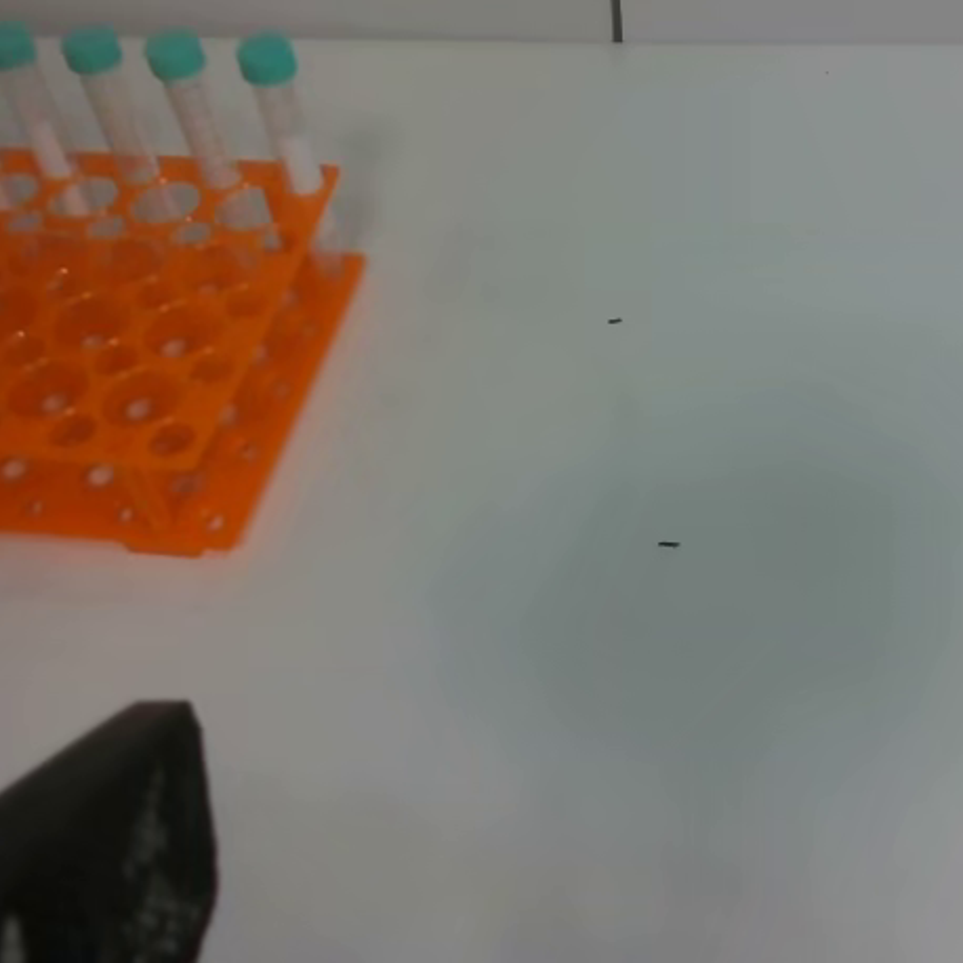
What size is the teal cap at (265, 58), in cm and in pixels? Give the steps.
Physical size: about 2.1 cm
Endpoints: (238, 58), (295, 58)
Size in pixels = 295 - 238 = 57 px
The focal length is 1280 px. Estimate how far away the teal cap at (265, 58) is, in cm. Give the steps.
Distance from the camera = focal length * physical size / size in pixels = 1280 * 2.1 / 57 = 47.2 cm
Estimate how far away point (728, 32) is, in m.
0.702
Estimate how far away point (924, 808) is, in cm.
40.3
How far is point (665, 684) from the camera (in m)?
0.435
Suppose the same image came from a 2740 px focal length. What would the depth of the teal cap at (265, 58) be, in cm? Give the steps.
Distance from the camera = focal length * physical size / size in pixels = 2740 * 2.1 / 57 = 100.9 cm
